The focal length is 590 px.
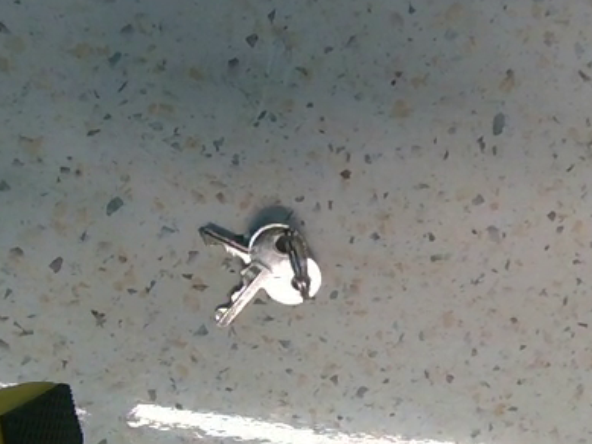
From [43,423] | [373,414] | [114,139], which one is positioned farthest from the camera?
[373,414]

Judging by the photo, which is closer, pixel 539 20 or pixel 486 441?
pixel 539 20

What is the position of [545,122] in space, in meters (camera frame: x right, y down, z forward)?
(0.065, -0.026, 0.147)

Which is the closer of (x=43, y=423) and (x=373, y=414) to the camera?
(x=43, y=423)

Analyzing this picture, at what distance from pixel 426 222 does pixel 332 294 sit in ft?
0.098

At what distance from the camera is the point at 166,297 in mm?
146

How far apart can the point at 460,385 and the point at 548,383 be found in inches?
1.05

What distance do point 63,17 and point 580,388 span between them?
16.4 centimetres

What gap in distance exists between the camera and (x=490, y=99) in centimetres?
14.4

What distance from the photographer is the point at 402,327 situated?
0.504 ft

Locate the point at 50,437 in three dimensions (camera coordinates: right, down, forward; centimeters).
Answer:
(-3.6, 3.2, 9.3)

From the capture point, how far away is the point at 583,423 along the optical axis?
166 mm

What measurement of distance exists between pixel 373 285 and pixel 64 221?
75 mm

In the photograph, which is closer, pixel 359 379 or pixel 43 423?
pixel 43 423

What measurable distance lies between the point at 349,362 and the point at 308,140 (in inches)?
2.29

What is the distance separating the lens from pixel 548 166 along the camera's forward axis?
149 mm

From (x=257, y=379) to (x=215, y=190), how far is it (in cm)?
4.9

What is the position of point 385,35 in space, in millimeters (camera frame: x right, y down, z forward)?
(22, -45, 139)

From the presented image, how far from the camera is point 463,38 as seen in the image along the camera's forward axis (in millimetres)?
141

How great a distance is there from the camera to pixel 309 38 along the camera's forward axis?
0.450ft

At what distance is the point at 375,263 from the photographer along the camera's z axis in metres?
0.149

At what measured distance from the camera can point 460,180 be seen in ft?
0.484

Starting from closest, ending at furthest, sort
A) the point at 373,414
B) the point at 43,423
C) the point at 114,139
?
the point at 43,423 → the point at 114,139 → the point at 373,414
